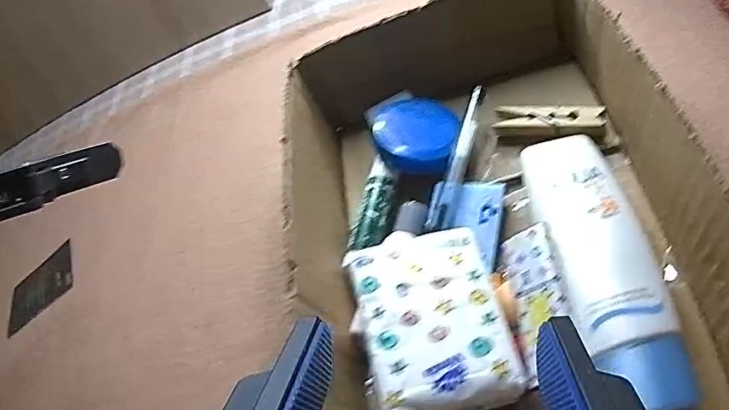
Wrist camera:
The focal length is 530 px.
**To swap the places of the dark card at pixel <40, 288> and the white tube, which way in the image must the dark card at pixel <40, 288> move, left or right?
A) left B) right**
B

**If the photo were mistakenly rotated 180 degrees and then flipped top-to-bottom, which side of centre would the cardboard box at pixel <672, 170> be on, right or left?
A) left B) right**
A

**If the photo were flipped horizontally, which side would the white tube be on, right or left?
A) right B) left**
B

**If a robot told to pick up whichever of the dark card at pixel <40, 288> or the patterned lighter is on the right grabbed the wrong one, which did it grab?
A) the dark card B) the patterned lighter**
A

**With x increasing rightward, is the step dx from the patterned lighter to the image centre positive?
A) yes B) no**
B

